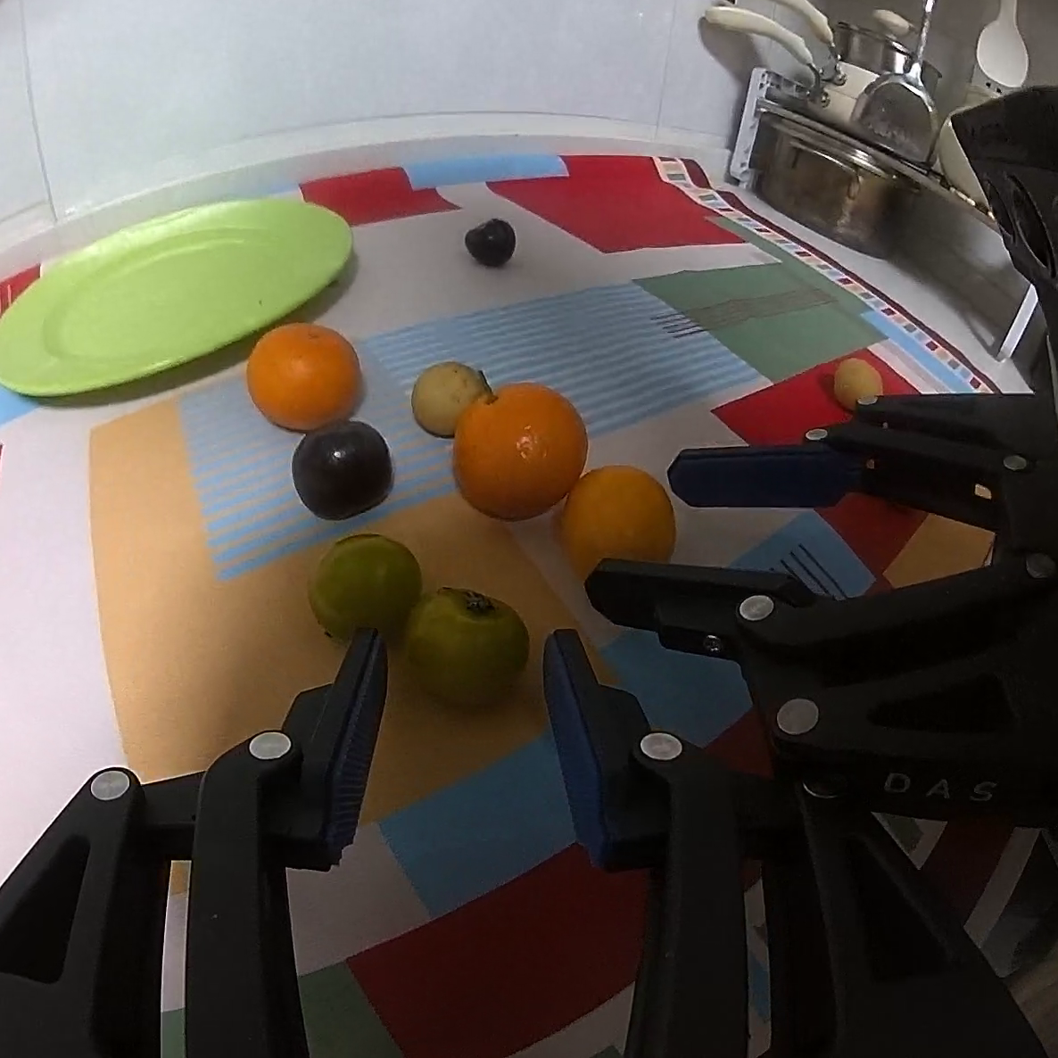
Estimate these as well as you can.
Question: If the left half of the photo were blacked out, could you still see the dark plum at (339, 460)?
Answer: no

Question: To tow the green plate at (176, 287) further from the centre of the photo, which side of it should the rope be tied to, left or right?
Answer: left

